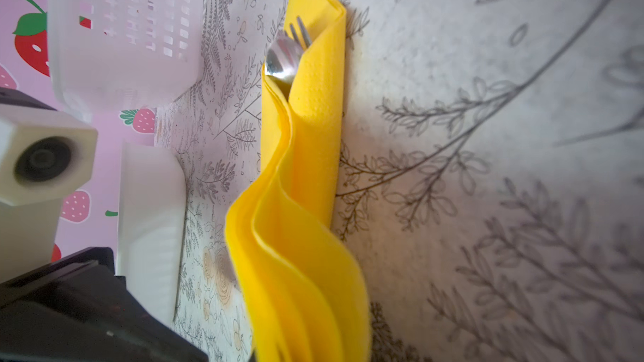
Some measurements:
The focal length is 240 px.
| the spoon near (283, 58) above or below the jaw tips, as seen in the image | above |
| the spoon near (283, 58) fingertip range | 91 millimeters |
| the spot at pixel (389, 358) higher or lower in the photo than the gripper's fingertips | lower |
